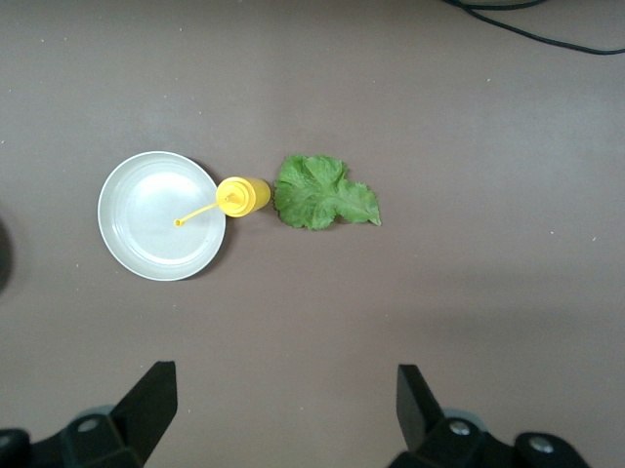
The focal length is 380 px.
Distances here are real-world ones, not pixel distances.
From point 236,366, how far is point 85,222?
0.34 metres

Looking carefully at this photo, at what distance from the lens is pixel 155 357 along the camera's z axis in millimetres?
629

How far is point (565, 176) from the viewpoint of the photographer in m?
0.56

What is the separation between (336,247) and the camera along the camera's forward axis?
1.939 feet

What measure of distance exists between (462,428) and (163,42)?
2.072 feet

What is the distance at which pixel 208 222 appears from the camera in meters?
0.58

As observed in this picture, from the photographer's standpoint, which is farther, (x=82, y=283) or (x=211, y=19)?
(x=82, y=283)

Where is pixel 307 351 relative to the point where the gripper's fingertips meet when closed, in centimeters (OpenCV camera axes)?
(-0.2, 13.0, 45.2)

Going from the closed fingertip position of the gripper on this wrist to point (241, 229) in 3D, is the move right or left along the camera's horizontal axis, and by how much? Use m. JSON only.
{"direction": "left", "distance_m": 0.104}

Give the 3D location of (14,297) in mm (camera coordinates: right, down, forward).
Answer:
(-503, 104, 626)

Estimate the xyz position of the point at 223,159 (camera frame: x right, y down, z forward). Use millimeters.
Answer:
(-141, -117, 580)

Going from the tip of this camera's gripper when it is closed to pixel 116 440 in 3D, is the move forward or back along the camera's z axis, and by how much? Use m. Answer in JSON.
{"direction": "back", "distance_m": 0.061}

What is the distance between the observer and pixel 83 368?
0.64 meters

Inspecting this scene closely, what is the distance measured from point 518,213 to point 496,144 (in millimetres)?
109

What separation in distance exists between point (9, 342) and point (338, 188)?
2.012 ft

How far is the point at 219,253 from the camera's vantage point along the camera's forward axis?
0.60 m

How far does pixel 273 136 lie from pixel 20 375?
59.7 centimetres

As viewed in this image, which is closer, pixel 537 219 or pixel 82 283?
pixel 537 219

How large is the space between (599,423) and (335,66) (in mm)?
706

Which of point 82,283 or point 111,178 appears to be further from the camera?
point 82,283

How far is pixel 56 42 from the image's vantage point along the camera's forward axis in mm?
568

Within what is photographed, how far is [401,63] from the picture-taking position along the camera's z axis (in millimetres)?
551

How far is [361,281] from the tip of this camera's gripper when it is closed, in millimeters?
441

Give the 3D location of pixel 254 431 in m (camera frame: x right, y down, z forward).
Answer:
(-0.103, 0.334, 0.639)

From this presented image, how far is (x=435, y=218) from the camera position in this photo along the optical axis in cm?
57.9
